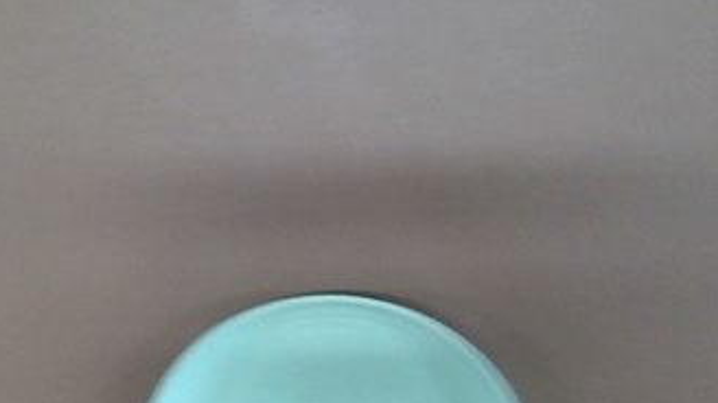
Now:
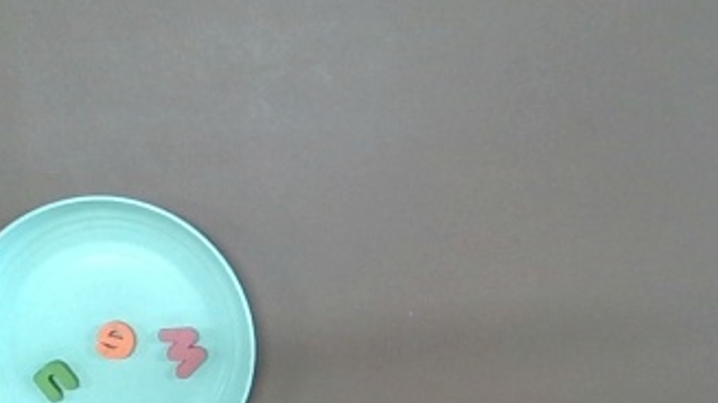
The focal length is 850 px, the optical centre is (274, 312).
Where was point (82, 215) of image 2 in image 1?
[317, 311]
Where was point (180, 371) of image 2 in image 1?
out of view
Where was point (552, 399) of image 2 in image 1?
out of view
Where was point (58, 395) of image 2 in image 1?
out of view
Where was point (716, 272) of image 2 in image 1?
out of view
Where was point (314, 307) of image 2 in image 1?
out of view
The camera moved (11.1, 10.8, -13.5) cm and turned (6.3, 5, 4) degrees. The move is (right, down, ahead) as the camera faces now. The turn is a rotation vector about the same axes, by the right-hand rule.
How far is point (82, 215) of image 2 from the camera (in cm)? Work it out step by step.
Same point in image 1: (317, 311)
Lens distortion: small
Corrected for the turn = (317, 311) rotated by (-6.3, -5, -4) degrees = (246, 404)
Parallax in y = 404 - 215 = 189 px
Pixels from centre = 404 - 312 = 92 px
Depth = (focal length * move down - pixels from centre * move ahead) / parallax = (850 * 10.8 - 92 * (-13.5)) / 189 = (9180 - (-1242)) / 189 = 10422 / 189 = 55.1 cm
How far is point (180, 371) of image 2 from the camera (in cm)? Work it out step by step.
Same point in image 1: out of view, so can't triangulate
Depth ~ 57.0 cm
